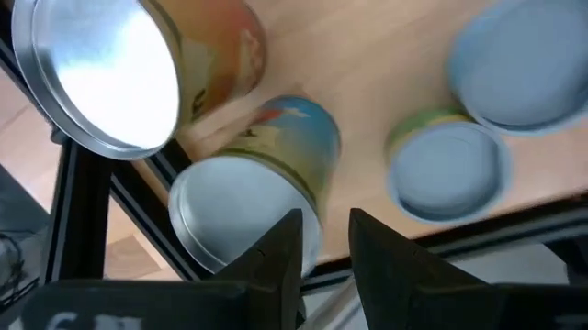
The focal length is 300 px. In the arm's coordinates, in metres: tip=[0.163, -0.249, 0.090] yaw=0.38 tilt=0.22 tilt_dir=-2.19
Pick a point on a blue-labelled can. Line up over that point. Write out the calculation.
Blue-labelled can: at (248, 202)
Spot straight below the gripper: (327, 202)
Offset right in the picture: about -0.030 m
Offset up in the picture: about 0.004 m
Picture right, in the arm's axes = (cos(yaw), sin(yaw)) = (cos(0.38), sin(0.38)) = (0.929, 0.371)
Picture up, in the arm's axes = (-sin(yaw), cos(yaw)) = (-0.371, 0.929)
Move = offset right * picture right + offset up * picture up = -0.030 * (0.929, 0.371) + 0.004 * (-0.371, 0.929) = (-0.029, -0.007) m
Goal = tip + move = (0.163, -0.249) + (-0.029, -0.007) = (0.134, -0.256) m
Distance to move = sqrt((-0.029)^2 + (-0.007)^2) = 0.030 m
Lined up already (within 0.02 m)? 0.030 >= 0.02, so no
